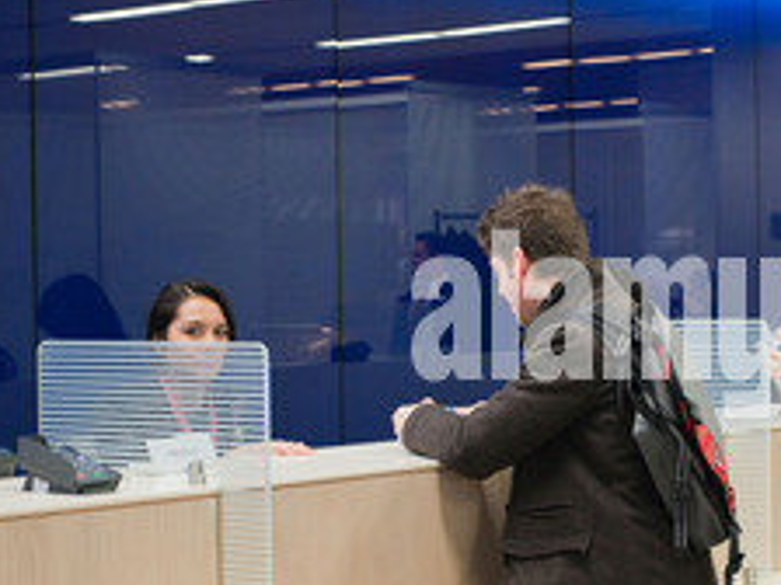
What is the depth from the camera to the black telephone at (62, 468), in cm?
312.7
